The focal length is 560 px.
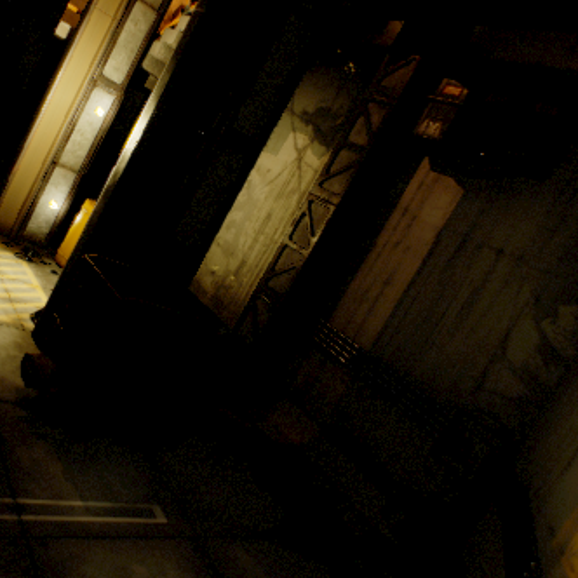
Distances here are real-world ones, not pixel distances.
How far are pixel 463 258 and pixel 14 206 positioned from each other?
266 inches

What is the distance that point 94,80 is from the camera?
8.41 meters

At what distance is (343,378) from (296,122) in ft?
13.9

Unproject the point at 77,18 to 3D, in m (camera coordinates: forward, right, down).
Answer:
(10.12, -4.22, -5.43)

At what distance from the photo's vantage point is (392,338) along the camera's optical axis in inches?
276

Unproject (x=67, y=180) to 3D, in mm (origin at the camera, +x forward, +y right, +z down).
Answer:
(8921, -3830, -1892)

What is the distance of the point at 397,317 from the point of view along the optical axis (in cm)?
703

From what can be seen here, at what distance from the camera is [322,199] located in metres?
7.48

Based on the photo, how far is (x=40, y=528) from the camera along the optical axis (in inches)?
144

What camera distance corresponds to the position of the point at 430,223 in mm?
7067

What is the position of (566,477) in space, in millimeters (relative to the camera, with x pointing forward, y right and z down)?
(4605, 1928, 1322)

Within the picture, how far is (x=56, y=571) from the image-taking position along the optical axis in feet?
11.3

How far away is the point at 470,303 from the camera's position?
21.4 feet

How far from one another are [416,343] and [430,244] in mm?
1188

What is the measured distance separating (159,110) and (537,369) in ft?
14.8

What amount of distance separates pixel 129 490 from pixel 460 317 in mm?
3940

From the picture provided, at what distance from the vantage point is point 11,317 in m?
6.12

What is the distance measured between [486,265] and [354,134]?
2.36 meters
